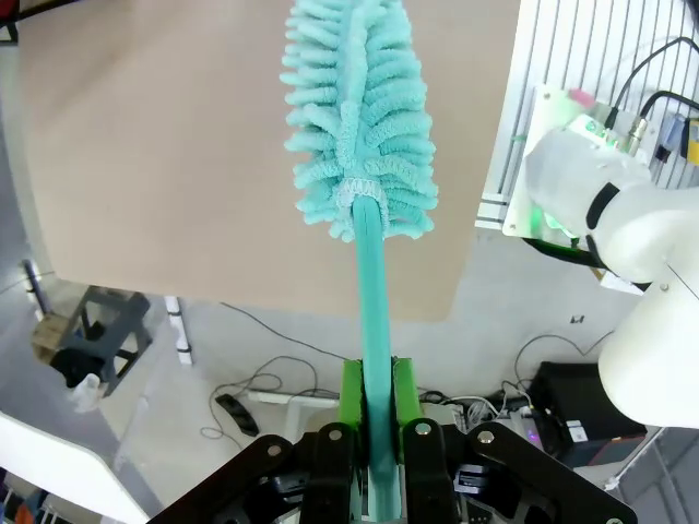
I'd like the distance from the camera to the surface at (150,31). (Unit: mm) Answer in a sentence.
In camera coordinates, the surface at (150,31) has a depth of 326 mm.
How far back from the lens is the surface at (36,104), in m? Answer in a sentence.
Relative to the camera, the surface at (36,104) sits at a depth of 0.356 m.
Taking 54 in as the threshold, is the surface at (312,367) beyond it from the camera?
yep
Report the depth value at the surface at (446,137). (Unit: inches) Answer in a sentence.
Seen from the camera, the surface at (446,137) lies at a depth of 15.4 in.
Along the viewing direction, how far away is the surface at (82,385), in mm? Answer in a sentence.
The surface at (82,385) is at a depth of 1265 mm.
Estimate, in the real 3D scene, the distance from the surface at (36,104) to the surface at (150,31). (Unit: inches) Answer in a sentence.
A string stretched from the surface at (36,104) to the surface at (150,31) would measure 7.8 in.
